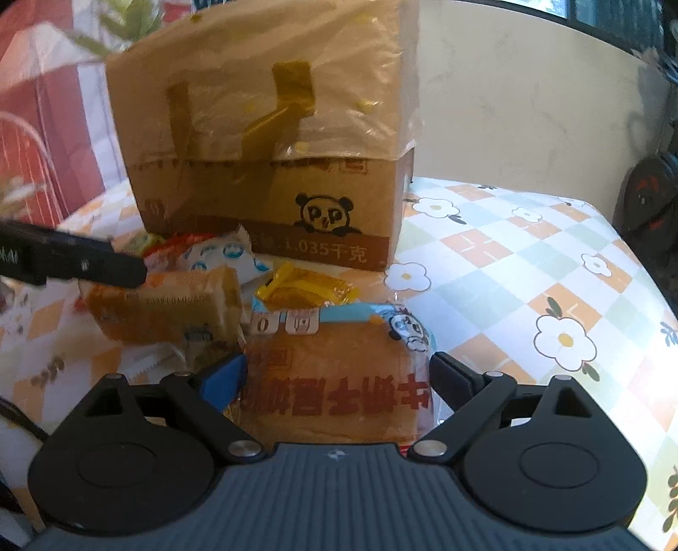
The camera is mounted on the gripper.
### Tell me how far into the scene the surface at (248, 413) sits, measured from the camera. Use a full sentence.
The surface at (248, 413) appears at a camera distance of 11.4 centimetres.

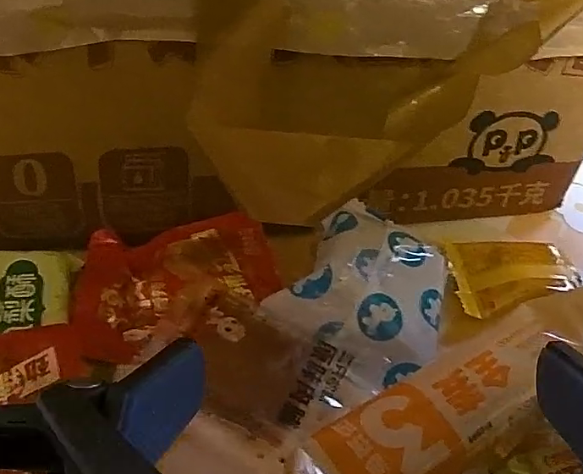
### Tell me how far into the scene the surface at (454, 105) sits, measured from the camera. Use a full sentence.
The surface at (454, 105) appears at a camera distance of 21.4 centimetres.

